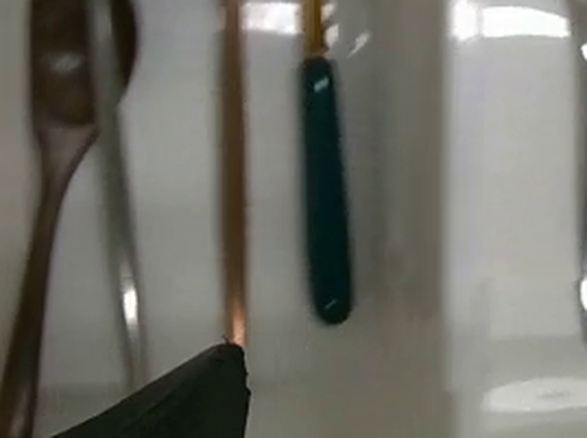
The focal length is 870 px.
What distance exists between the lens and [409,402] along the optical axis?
23.6cm

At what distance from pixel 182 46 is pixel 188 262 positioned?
0.218ft

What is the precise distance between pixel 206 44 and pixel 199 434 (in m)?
0.172

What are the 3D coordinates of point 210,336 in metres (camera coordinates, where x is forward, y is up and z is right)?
(0.286, -0.038, -0.026)

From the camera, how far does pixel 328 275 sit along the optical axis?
27.5 centimetres

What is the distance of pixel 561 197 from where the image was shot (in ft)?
0.965

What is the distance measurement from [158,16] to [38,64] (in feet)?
0.126

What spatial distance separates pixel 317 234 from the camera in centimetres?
27.5

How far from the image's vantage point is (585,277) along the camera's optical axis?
0.298m

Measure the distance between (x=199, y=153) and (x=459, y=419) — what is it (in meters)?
0.122

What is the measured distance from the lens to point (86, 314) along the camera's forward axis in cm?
28.0

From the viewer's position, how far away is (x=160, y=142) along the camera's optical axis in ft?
0.908

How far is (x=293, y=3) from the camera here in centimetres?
27.5

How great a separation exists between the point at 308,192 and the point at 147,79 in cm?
5.9

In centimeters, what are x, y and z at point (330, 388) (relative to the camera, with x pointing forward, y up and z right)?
(29.0, -5.7, 1.3)

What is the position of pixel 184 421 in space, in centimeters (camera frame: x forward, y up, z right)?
(11.8, -2.7, -1.4)

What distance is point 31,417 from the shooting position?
279 millimetres
